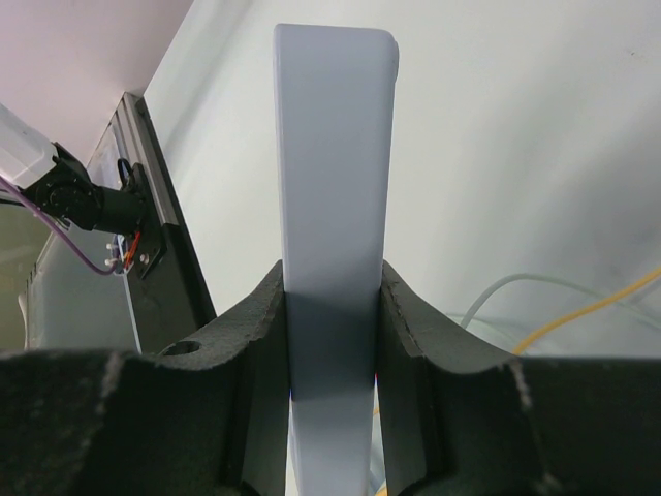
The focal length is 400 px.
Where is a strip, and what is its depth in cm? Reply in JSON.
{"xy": [333, 155], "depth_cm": 10.4}
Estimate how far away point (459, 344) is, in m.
0.079
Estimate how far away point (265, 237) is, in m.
0.436
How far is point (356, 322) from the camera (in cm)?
12.1
